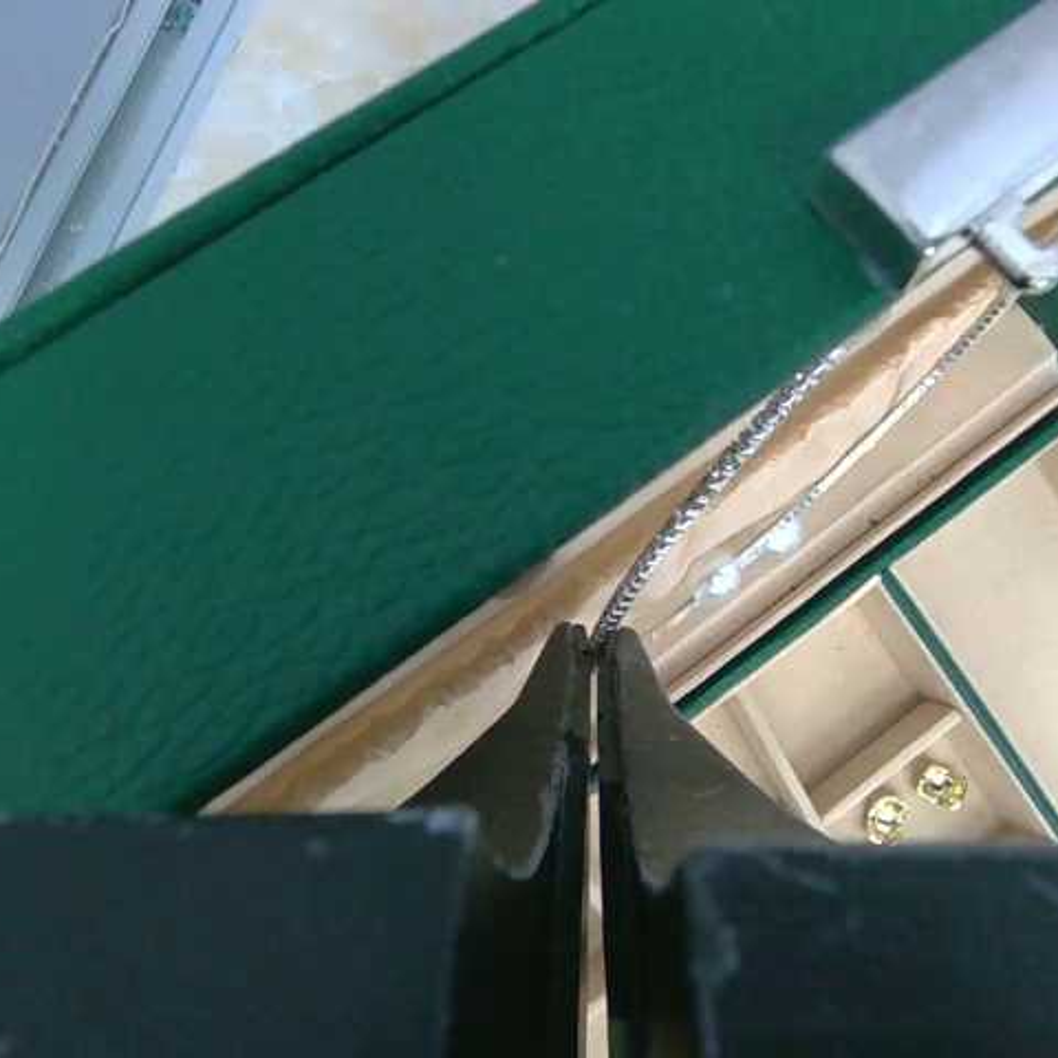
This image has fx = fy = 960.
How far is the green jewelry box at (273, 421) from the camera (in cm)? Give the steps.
Actual span ≈ 2.6 cm
Endpoints: (155, 232), (415, 649)
Apparent span = √((415 − 155)² + (649 − 232)²) = 491 px
Distance = focal length × actual span / apparent span = 960 × 2.6 / 491 = 5.1 cm
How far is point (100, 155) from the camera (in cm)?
29.9
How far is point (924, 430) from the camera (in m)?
0.227
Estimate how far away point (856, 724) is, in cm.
22.9
